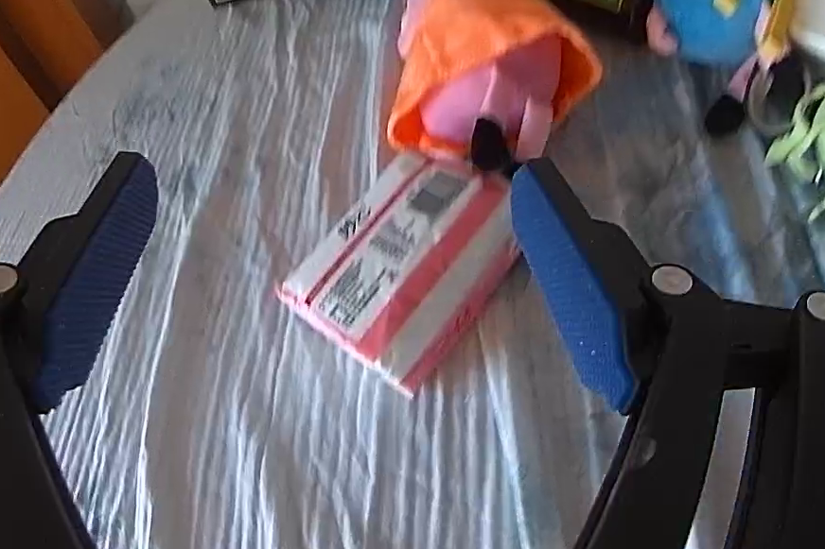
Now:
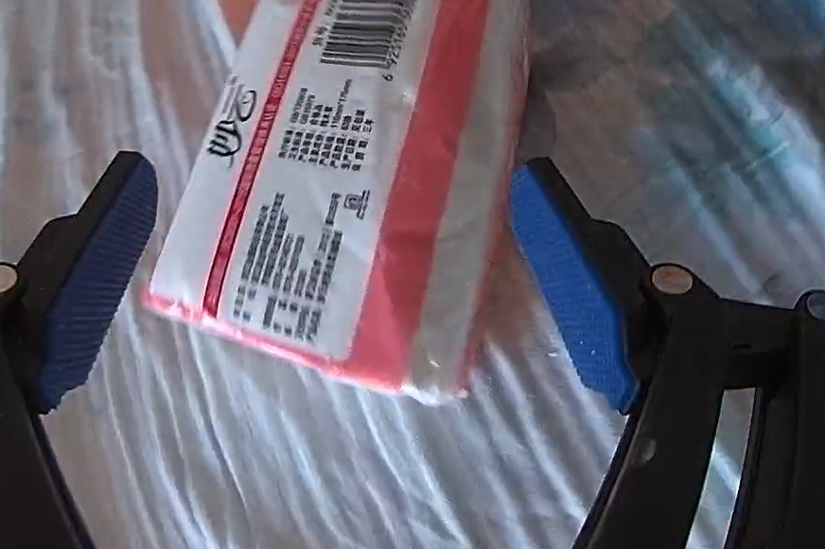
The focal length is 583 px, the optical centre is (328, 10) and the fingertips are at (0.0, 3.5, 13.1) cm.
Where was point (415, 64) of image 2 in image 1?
[445, 224]
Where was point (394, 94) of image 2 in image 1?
[430, 234]
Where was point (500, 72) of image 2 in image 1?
[488, 243]
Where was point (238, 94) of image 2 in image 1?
[362, 207]
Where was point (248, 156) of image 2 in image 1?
[355, 238]
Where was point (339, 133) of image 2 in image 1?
[398, 243]
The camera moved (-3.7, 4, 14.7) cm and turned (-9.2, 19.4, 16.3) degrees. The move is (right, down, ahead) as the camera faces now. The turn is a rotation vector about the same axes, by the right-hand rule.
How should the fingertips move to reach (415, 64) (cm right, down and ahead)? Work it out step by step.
In image 1: (445, 224)
Lens distortion: too large to triangulate
Estimated depth ≈ 14.3 cm
Right of the camera = (x - centre x) * depth / focal length = (415 - 328) * 14.3 / 583 = 2.1 cm
Down from the camera = (y - centre y) * depth / focal length = (64 - 10) * 14.3 / 583 = 1.3 cm
From the fingertips = (right, down, depth) - fingertips = (2.1, 1.3, 14.3) - (0.0, 3.5, 13.1) = (2.1, -2.2, 1.2) cm
Would the fingertips close on that exact spot? no
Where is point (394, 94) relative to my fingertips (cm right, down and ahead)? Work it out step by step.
In image 1: (430, 234)
Lens distortion: too large to triangulate
Estimated depth ≈ 13.9 cm
Right of the camera = (x - centre x) * depth / focal length = (394 - 328) * 13.9 / 583 = 1.6 cm
Down from the camera = (y - centre y) * depth / focal length = (94 - 10) * 13.9 / 583 = 2.0 cm
From the fingertips = (right, down, depth) - fingertips = (1.6, 2.0, 13.9) - (0.0, 3.5, 13.1) = (1.6, -1.5, 0.8) cm
Would the fingertips close on that exact spot? maybe
